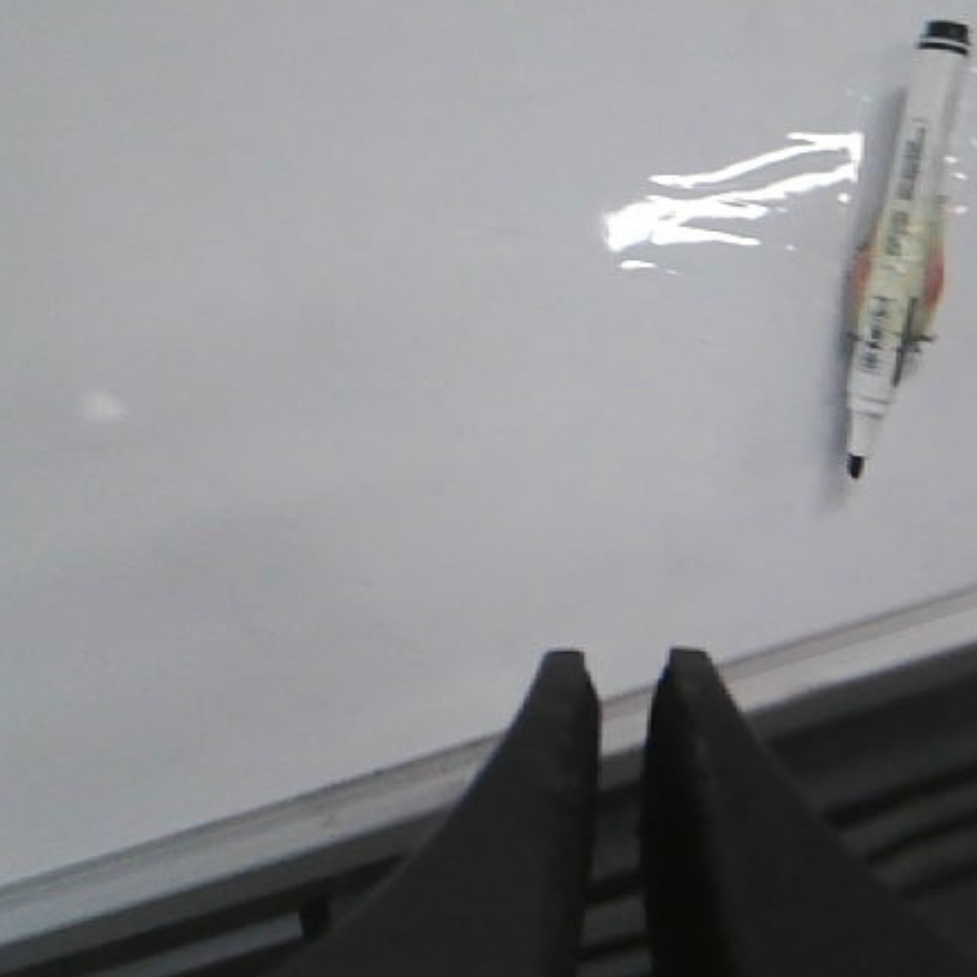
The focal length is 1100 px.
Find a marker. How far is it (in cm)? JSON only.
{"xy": [895, 308], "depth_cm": 33.8}
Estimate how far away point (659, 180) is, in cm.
34.6
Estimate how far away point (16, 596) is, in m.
0.348
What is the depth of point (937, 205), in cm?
34.5
